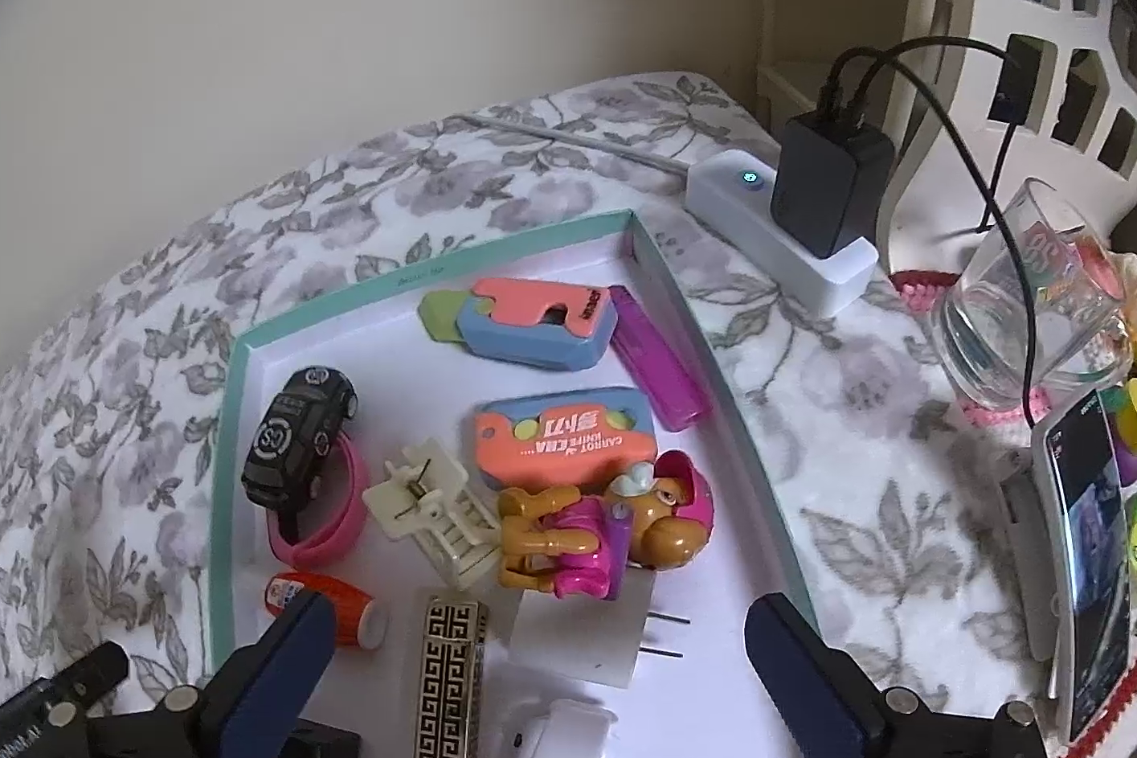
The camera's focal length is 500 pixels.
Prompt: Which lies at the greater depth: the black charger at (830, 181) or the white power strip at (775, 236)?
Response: white power strip

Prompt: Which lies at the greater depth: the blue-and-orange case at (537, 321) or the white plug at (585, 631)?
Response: blue-and-orange case

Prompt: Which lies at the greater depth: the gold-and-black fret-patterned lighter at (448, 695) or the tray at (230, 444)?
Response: tray

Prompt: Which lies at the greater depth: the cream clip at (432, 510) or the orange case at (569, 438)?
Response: orange case

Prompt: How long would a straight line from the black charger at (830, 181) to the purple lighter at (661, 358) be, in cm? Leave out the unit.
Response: 11.4

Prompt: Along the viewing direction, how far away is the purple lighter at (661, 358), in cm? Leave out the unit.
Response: 21.0

